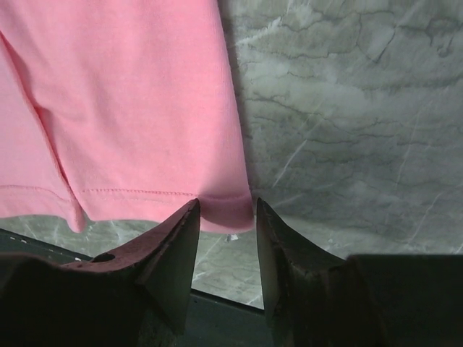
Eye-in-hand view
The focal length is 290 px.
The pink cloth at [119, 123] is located 7 cm from the end effector's fingertips.
